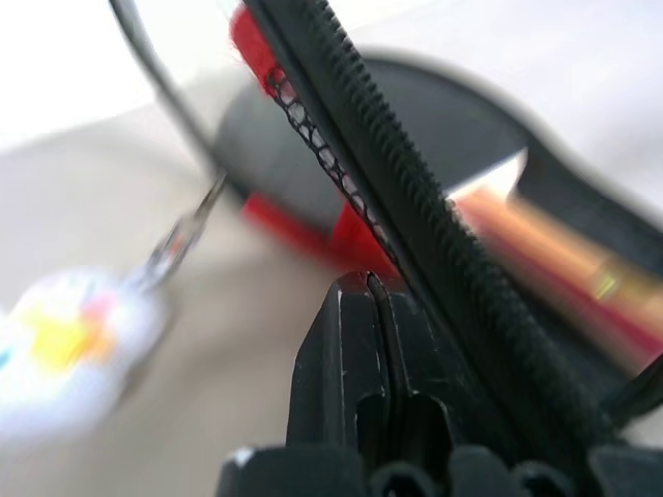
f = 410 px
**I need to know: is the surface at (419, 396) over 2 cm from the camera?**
yep

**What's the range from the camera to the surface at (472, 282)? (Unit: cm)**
Estimated at 6.7 cm.

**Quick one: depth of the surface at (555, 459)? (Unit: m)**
The surface at (555, 459) sits about 0.061 m away.

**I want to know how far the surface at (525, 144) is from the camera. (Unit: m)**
The camera is 0.230 m from the surface at (525, 144).

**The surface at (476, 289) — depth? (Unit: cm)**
That's 6.7 cm.

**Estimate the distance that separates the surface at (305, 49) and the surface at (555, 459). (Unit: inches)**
Around 3.0 in.

